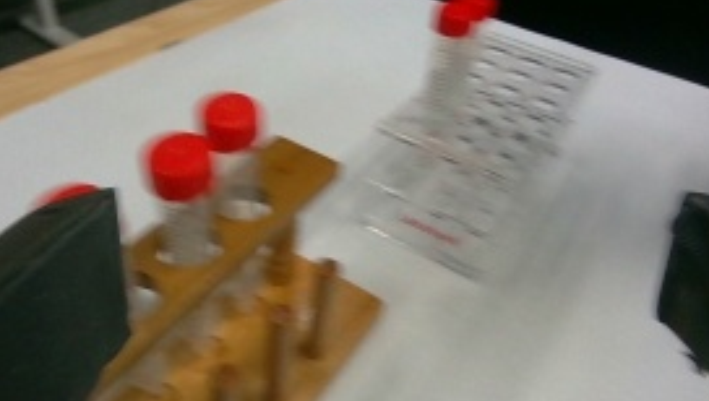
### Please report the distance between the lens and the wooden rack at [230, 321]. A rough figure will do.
26 cm.

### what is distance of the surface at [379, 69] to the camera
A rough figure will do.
49 cm.

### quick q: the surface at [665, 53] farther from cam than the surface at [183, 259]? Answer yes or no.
Yes.

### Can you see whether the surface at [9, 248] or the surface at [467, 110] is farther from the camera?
The surface at [467, 110].

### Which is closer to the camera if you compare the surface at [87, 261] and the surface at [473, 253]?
The surface at [87, 261].

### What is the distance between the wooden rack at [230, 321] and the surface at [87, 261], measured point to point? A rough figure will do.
19 cm.

